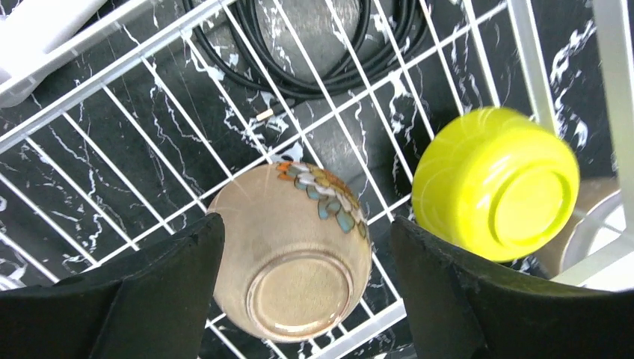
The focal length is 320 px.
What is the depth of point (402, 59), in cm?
24.4
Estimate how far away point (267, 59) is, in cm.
22.6
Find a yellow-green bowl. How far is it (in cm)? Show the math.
Position in the image: (496, 188)
Opposite edges: (426, 148), (567, 219)
Size in pixels = sqrt((567 - 426)^2 + (219 - 148)^2) = 158 px
Real size ≈ 10.2 cm
Depth = focal length * real size / size in pixels = 320 * 10.2 / 158 = 20.7 cm
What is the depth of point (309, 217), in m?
0.17
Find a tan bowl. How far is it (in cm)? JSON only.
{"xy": [296, 265], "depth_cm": 16.5}
